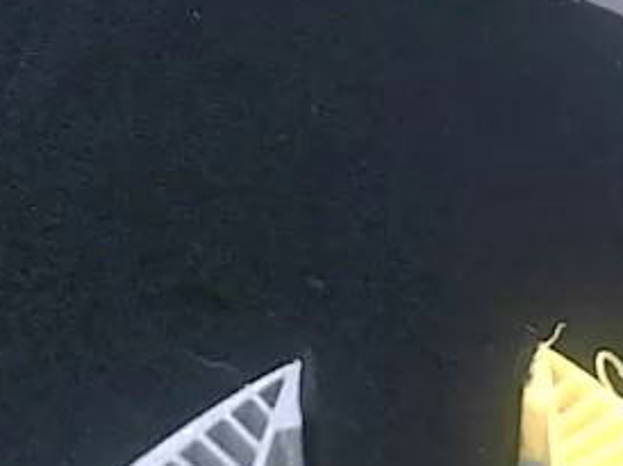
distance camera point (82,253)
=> 28.1 cm
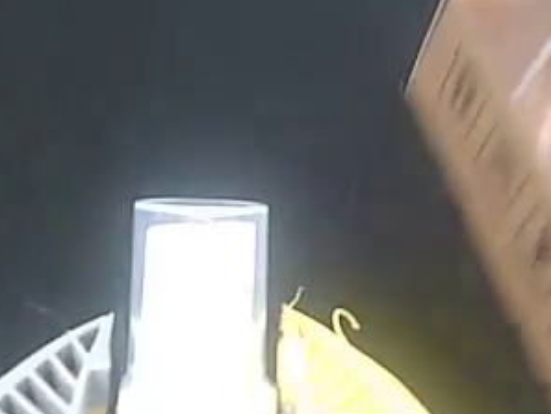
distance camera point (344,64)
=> 37.0 cm
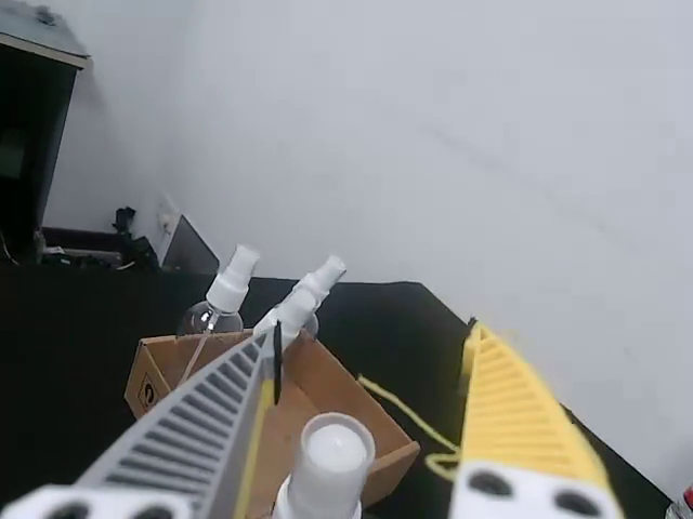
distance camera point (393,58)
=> 85.1 cm
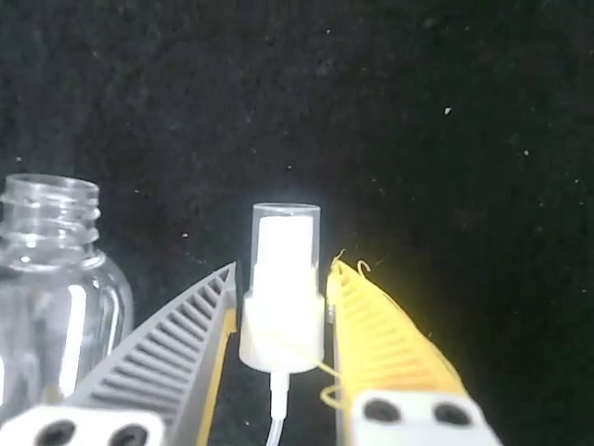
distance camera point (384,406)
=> 7.8 cm
